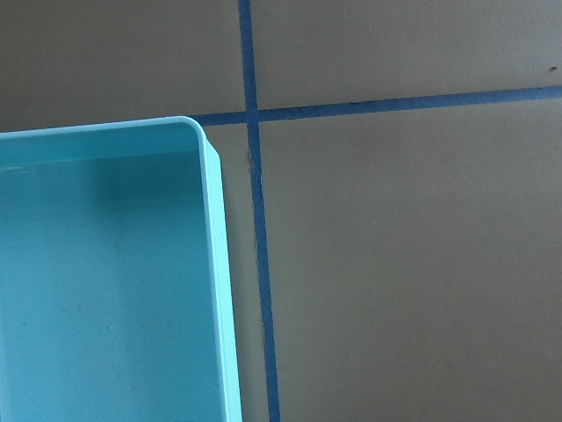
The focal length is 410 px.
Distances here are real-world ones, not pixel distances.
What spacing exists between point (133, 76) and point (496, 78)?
31.3 centimetres

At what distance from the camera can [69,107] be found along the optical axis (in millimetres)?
358

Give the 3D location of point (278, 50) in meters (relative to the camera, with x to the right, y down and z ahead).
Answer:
(-0.003, -0.137, 0.350)

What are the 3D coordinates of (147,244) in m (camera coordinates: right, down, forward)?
(-0.119, 0.031, 0.361)

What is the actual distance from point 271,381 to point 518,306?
22.9 cm

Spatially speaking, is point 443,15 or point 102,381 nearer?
point 443,15

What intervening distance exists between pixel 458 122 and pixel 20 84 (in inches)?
15.16

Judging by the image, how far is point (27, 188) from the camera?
14.24 inches

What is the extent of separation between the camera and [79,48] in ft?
1.164

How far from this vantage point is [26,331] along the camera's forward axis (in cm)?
36.9

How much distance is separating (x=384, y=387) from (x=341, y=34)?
312mm

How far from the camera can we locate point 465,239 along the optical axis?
0.355m

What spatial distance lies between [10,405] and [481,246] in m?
0.452

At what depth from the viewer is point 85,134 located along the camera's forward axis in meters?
0.264

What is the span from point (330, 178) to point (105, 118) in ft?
0.672

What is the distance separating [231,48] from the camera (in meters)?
0.351

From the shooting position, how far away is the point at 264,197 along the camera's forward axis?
35.8 cm

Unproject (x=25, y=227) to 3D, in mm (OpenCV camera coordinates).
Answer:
(-231, 16, 364)

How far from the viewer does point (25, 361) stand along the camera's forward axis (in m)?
0.371
